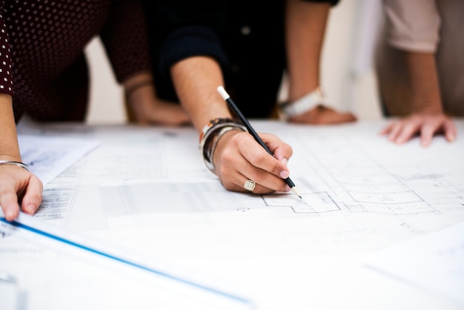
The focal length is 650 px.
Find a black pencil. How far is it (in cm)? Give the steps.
Position in the image: (251, 130)
Endpoints: (219, 86), (300, 197)
Span in pixels = sqrt((300 - 219)^2 + (197 - 86)^2) = 137 px
Actual span ≈ 16.0 cm
Distance from the camera = focal length * actual span / span in pixels = 650 * 16.0 / 137 = 75.9 cm
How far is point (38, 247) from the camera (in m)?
0.634
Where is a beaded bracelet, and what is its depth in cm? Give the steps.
Position in the image: (214, 137)
Endpoints: (203, 161), (227, 119)
Span in pixels = sqrt((227 - 203)^2 + (161 - 119)^2) = 48 px
Actual span ≈ 6.1 cm
Distance from the camera = focal length * actual span / span in pixels = 650 * 6.1 / 48 = 82.6 cm
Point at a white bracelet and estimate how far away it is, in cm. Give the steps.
Position in the image: (303, 103)
Endpoints: (283, 112), (322, 95)
Span in pixels = sqrt((322 - 283)^2 + (112 - 95)^2) = 43 px
Actual span ≈ 6.9 cm
Distance from the camera = focal length * actual span / span in pixels = 650 * 6.9 / 43 = 104.3 cm
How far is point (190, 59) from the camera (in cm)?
94.1
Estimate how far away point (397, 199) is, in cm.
74.5
